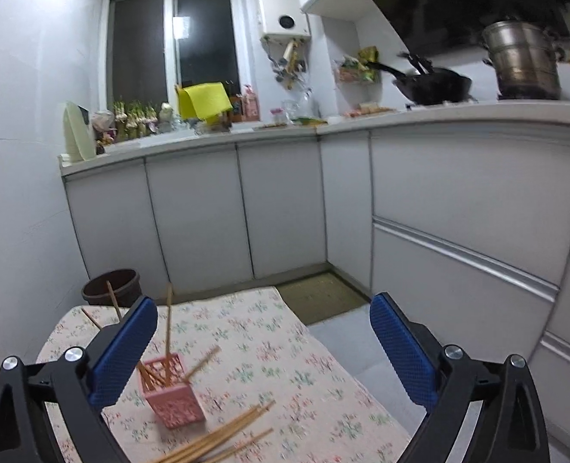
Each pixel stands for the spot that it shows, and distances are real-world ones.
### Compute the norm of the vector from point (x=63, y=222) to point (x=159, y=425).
About 95.4 centimeters, straight-line.

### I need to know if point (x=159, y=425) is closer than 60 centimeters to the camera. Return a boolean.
true

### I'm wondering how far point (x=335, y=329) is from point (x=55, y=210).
Best guess: 122.8 centimeters.

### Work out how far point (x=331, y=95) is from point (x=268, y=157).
roughly 69.8 centimeters

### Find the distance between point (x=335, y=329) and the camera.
Roughly 99.7 centimeters from the viewpoint.

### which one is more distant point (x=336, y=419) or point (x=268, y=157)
Point (x=268, y=157) is more distant.

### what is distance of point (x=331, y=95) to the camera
147.4 centimeters, roughly.

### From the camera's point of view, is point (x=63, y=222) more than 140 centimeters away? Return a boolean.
false

